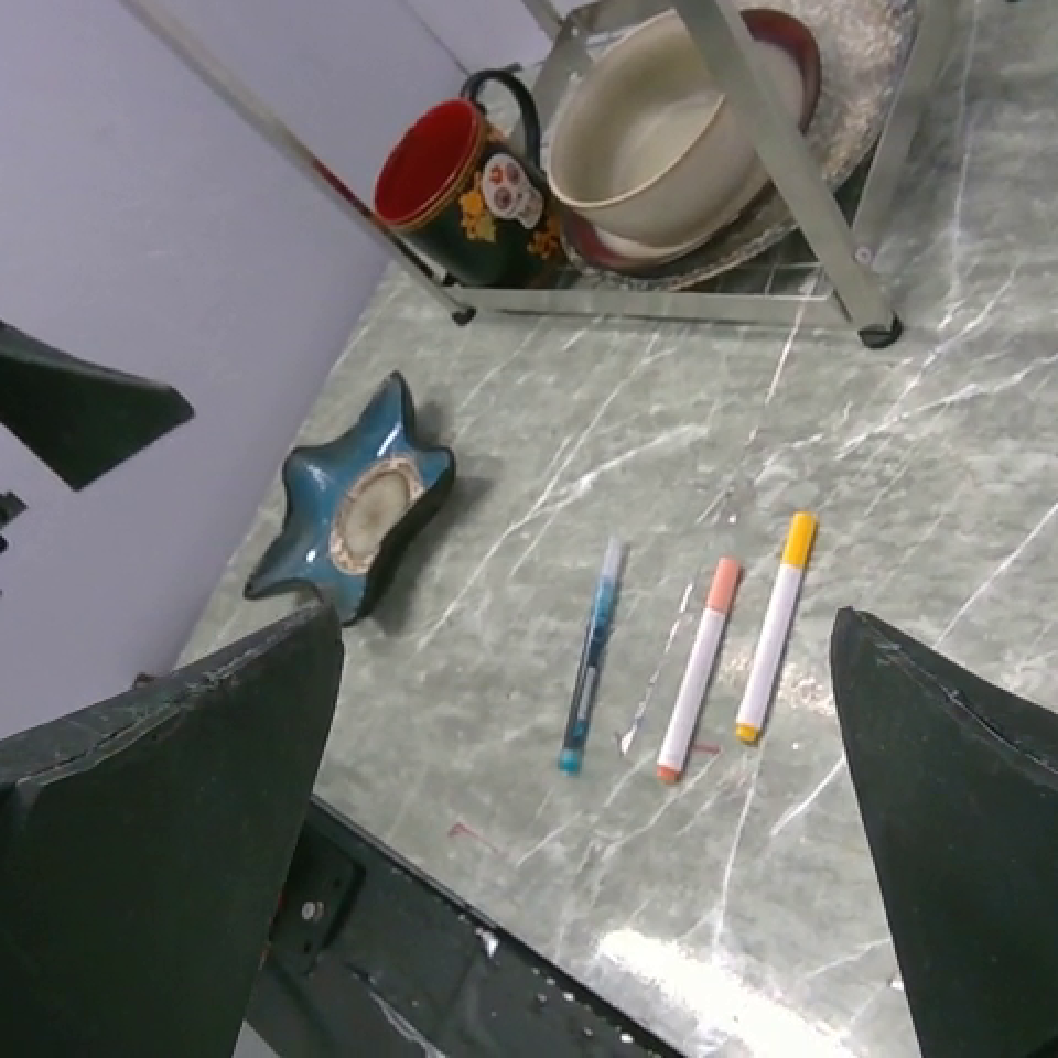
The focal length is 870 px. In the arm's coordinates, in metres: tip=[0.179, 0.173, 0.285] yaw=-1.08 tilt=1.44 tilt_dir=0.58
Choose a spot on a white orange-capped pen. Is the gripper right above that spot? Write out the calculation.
White orange-capped pen: pixel (724, 578)
Where the gripper would land: (1001, 862)
Offset right in the image ≈ -0.110 m
Offset up in the image ≈ 0.156 m
Image right, in the arm's axes = (cos(yaw), sin(yaw)) = (cos(-1.08), sin(-1.08)) = (0.471, -0.882)
Image up, in the arm's axes = (-sin(yaw), cos(yaw)) = (0.882, 0.471)
Move = offset right · image right + offset up · image up = -0.110 · (0.471, -0.882) + 0.156 · (0.882, 0.471) = (0.086, 0.170) m
Target = tip + move = (0.179, 0.173) + (0.086, 0.170) = (0.265, 0.343) m
Distance to move = √(0.086² + 0.170²) = 0.191 m
Lined up (within 0.02 m)? 0.191 ≥ 0.02, so no
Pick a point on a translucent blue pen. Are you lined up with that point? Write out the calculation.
Translucent blue pen: pixel (602, 607)
Where the gripper would land: (1001, 862)
Offset right in the image ≈ -0.195 m
Offset up in the image ≈ 0.163 m
Image right, in the arm's axes = (cos(yaw), sin(yaw)) = (cos(-1.08), sin(-1.08)) = (0.471, -0.882)
Image up, in the arm's axes = (-sin(yaw), cos(yaw)) = (0.882, 0.471)
Move = offset right · image right + offset up · image up = -0.195 · (0.471, -0.882) + 0.163 · (0.882, 0.471) = (0.052, 0.249) m
Target = tip + move = (0.179, 0.173) + (0.052, 0.249) = (0.231, 0.422) m
Distance to move = √(0.052² + 0.249²) = 0.254 m
Lined up (within 0.02 m)? 0.254 ≥ 0.02, so no
